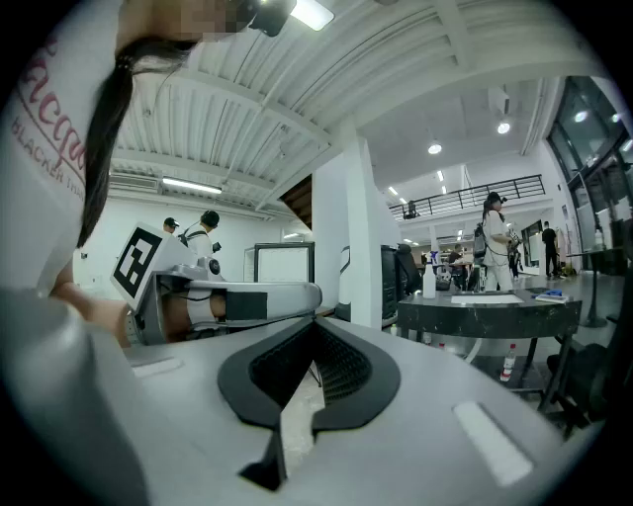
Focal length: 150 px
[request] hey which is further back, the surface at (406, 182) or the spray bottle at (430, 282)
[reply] The surface at (406, 182).
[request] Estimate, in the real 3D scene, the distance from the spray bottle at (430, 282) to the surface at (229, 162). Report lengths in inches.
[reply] Around 123.9 inches.
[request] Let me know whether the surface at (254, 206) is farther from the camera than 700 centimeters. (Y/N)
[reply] N.
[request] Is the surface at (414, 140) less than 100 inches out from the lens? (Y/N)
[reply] N.
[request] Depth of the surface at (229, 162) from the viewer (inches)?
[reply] Around 86.2 inches.
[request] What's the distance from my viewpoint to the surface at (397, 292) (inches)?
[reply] Around 76.1 inches.
